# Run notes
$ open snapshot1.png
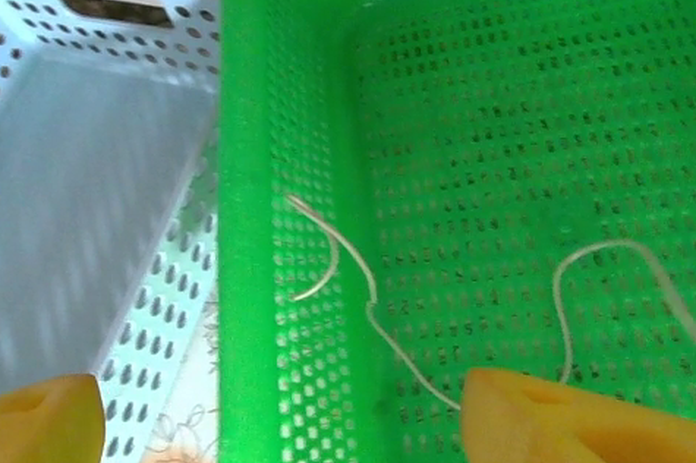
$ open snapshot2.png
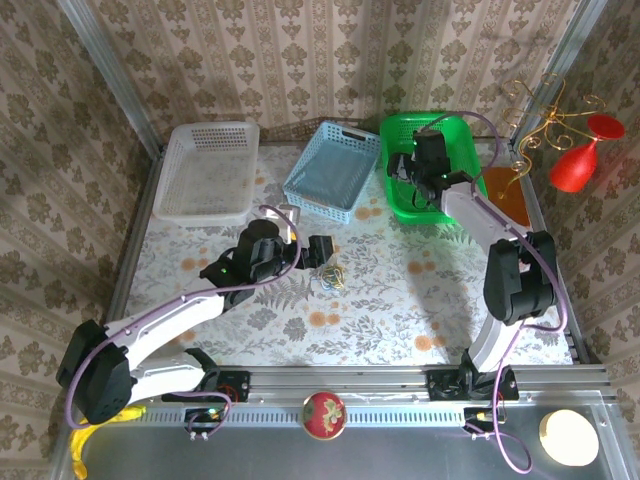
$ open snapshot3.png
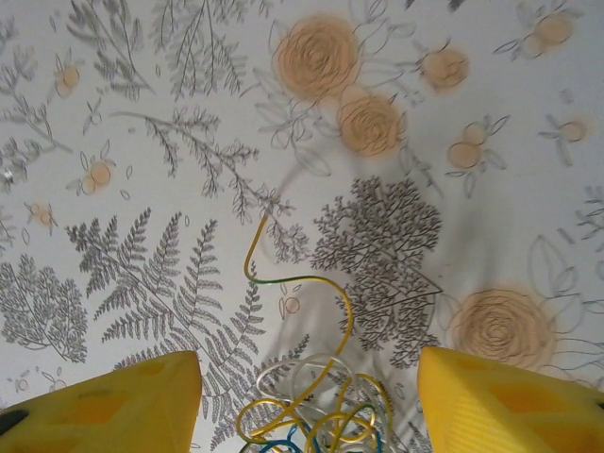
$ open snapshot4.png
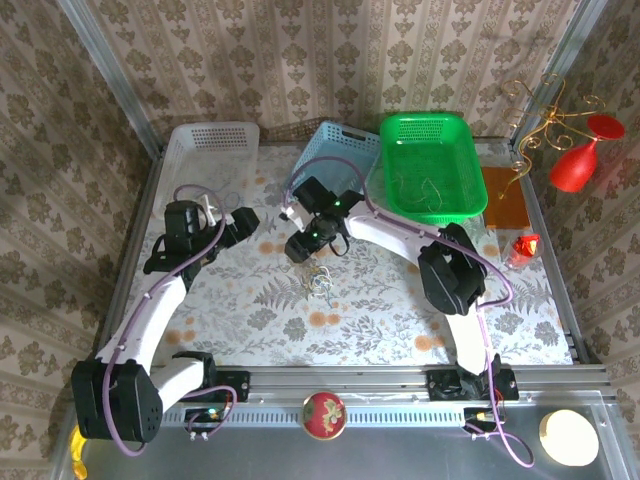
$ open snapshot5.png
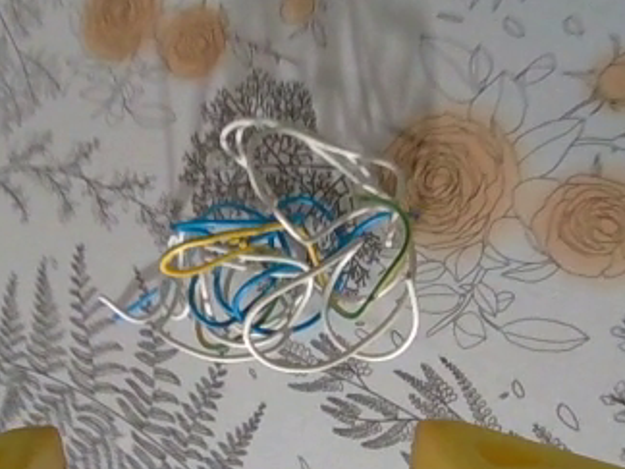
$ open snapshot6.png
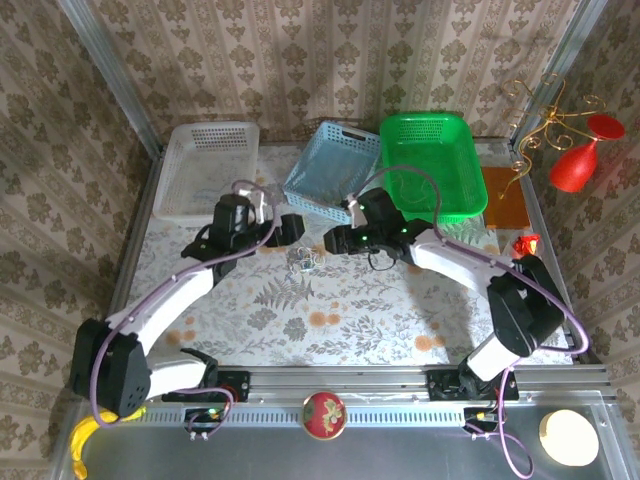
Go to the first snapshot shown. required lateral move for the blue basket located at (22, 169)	left
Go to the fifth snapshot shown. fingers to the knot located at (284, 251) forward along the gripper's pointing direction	13.4 centimetres
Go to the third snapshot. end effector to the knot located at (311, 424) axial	4.5 centimetres
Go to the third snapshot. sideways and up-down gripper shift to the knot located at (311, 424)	right: 0.2 centimetres and down: 8.2 centimetres
